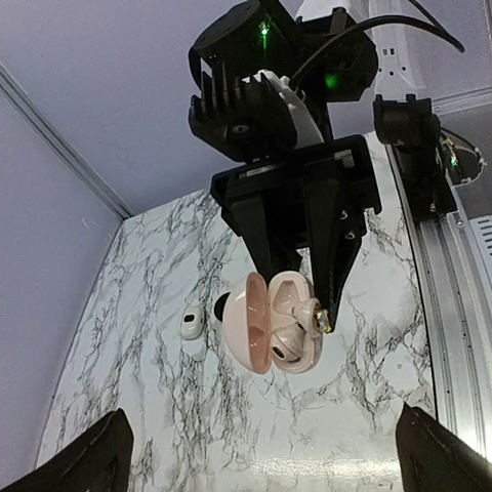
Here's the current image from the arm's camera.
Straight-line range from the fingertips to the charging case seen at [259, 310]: 0.072 m.
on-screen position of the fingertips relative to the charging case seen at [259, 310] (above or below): Below.
